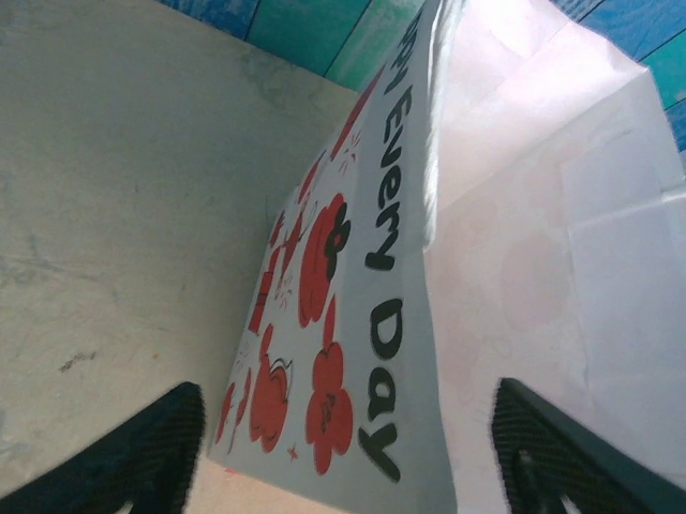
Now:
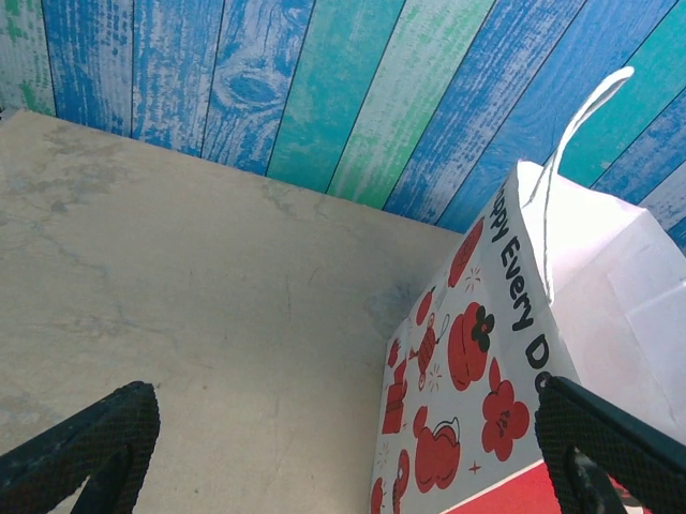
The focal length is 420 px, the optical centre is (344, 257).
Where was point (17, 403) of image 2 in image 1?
out of view
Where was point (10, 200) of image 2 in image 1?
out of view
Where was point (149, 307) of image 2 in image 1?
[77, 242]
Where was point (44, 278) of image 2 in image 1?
out of view
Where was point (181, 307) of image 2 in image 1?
[123, 243]
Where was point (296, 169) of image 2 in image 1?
[289, 36]
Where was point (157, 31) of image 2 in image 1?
out of view
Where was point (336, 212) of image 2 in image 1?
[336, 107]
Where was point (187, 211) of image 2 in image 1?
[130, 89]
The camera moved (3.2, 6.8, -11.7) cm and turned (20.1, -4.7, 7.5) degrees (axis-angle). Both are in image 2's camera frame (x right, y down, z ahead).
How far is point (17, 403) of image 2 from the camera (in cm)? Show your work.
Match in image 1: out of view, so can't triangulate
Depth by eye ≈ 32.2 cm
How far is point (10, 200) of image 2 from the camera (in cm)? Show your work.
Match in image 1: out of view, so can't triangulate
Depth by eye ≈ 43.5 cm
